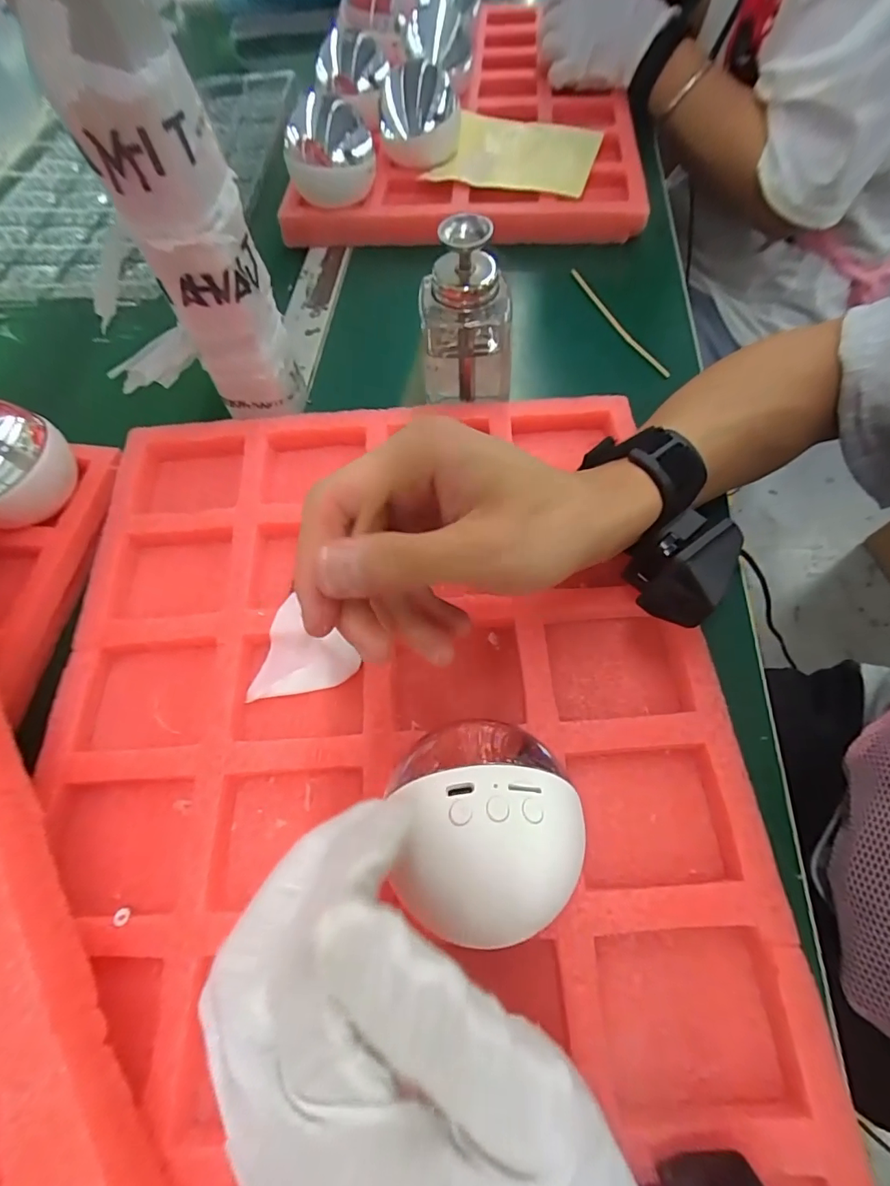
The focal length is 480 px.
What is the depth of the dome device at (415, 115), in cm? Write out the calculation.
Edges: (420, 59), (420, 171)
Physical size ≈ 10.3 cm
Size in pixels = 171 - 59 = 112 px
Depth = focal length · physical size / size in pixels = 480 · 10.3 / 112 = 44.1 cm
